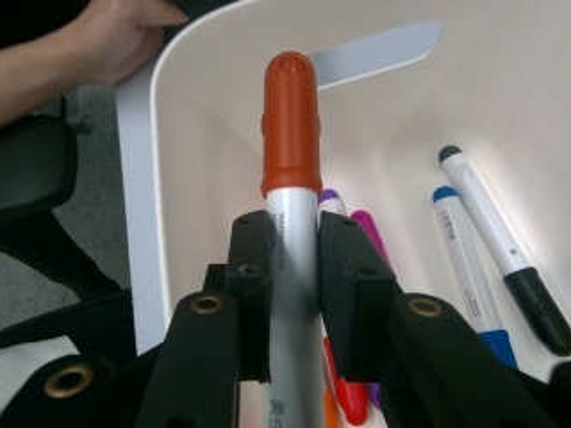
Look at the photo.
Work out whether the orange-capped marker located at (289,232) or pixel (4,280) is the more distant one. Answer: Pixel (4,280)
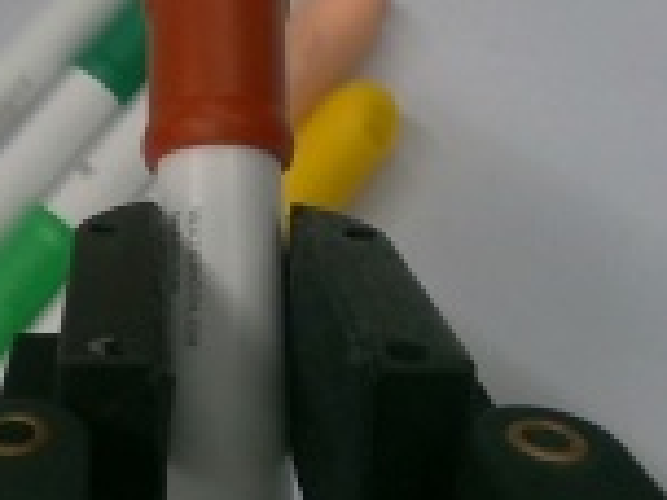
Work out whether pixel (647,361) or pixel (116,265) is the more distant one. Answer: Pixel (647,361)
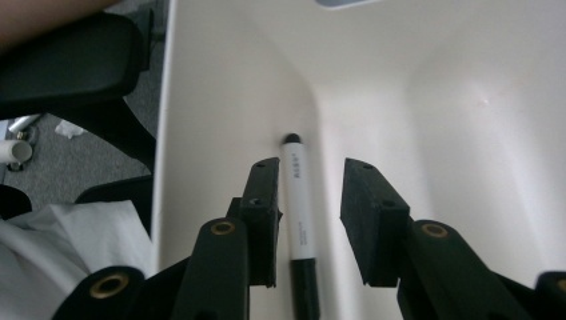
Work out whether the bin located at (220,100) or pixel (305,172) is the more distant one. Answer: Pixel (305,172)
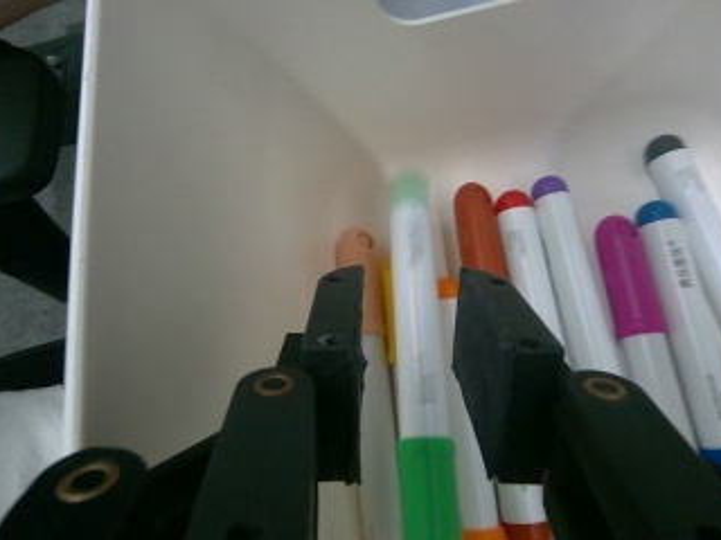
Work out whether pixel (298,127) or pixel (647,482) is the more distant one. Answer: Pixel (298,127)
